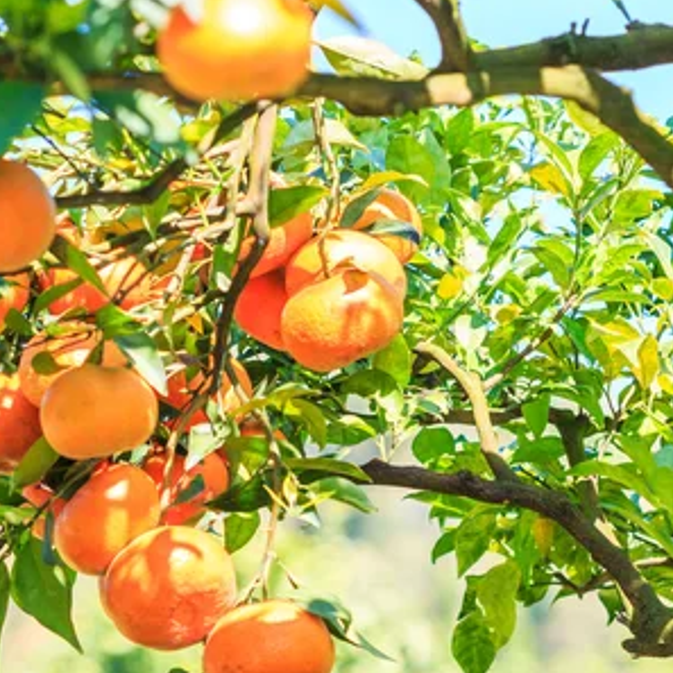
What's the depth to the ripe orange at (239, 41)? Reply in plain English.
The depth is 1.083 m.
